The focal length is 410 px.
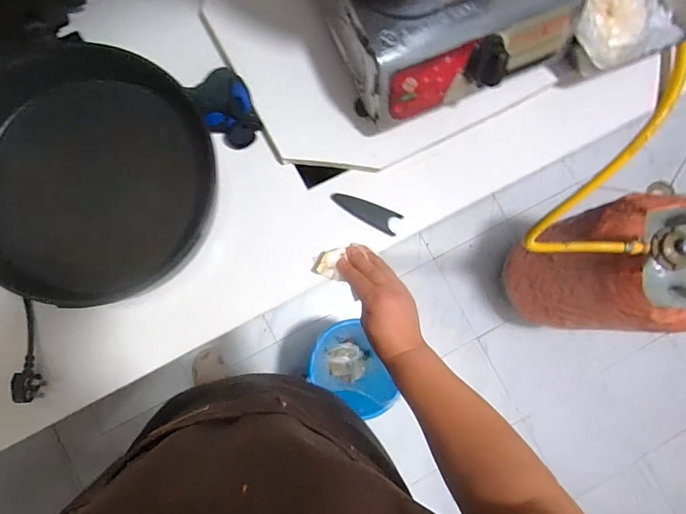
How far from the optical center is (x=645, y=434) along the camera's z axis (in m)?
1.44

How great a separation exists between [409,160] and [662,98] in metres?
0.40

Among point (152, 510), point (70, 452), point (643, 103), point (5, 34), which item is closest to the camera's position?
point (152, 510)

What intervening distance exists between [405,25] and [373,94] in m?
0.08

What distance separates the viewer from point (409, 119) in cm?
56.5

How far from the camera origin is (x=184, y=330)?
0.52 m

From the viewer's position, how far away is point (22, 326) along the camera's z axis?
0.47 meters

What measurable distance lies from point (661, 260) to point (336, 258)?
696mm

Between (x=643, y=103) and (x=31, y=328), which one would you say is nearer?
(x=31, y=328)

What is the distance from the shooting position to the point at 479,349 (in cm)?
146.2

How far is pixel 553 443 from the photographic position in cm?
158.1

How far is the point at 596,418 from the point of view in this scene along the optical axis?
59.55 inches

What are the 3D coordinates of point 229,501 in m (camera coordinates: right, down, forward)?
(-0.078, 0.167, 0.263)

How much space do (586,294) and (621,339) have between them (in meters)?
0.58

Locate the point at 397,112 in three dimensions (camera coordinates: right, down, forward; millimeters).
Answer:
(64, -180, 544)

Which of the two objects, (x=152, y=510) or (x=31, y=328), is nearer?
(x=152, y=510)

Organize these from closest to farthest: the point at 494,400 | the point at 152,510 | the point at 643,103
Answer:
the point at 152,510, the point at 643,103, the point at 494,400

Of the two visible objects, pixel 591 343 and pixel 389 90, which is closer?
pixel 389 90

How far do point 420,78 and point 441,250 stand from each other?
1002 mm

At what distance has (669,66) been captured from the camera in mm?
674

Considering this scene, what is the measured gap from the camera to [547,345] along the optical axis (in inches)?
62.86

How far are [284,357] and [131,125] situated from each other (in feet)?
3.09

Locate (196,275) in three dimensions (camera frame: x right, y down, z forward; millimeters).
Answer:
(-196, 25, 527)
